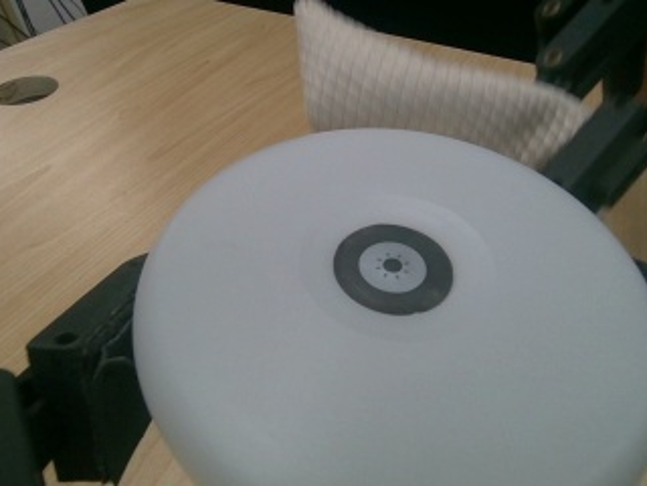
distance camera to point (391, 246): 7.0 cm
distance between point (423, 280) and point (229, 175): 4.1 cm
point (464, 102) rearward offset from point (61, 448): 4.4 cm
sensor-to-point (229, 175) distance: 8.3 cm
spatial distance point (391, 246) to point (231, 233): 2.6 cm
